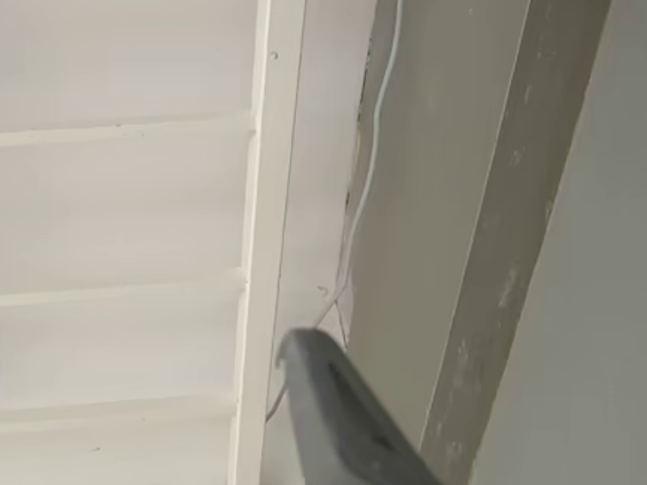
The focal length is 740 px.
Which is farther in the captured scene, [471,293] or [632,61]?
[471,293]

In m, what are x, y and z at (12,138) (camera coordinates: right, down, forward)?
(-0.309, -0.109, 0.704)

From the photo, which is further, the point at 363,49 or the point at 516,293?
the point at 363,49

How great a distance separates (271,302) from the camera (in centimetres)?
89.3

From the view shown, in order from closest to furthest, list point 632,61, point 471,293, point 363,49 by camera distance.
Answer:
point 632,61 < point 471,293 < point 363,49

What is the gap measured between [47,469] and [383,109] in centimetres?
68.0

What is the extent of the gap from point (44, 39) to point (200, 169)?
28.2 cm

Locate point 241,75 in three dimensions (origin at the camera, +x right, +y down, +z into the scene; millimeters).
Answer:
(-110, -223, 1007)

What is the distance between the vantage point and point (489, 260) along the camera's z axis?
78.4cm

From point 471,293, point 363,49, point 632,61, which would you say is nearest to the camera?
point 632,61

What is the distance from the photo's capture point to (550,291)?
785 millimetres

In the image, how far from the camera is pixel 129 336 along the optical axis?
3.637 ft

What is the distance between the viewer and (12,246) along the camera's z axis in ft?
3.30

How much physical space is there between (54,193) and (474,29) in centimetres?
57.3

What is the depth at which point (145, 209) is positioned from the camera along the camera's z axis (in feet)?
3.44

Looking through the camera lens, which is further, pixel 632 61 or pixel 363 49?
pixel 363 49

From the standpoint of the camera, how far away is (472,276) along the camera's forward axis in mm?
789

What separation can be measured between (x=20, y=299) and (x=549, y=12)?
1.885ft

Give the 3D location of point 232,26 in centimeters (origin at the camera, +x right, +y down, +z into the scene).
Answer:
(-11.8, -28.0, 97.6)

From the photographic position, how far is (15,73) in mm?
905

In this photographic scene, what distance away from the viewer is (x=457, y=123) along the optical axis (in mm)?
788

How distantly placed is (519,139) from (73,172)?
1.873ft

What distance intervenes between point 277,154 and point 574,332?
0.33 meters
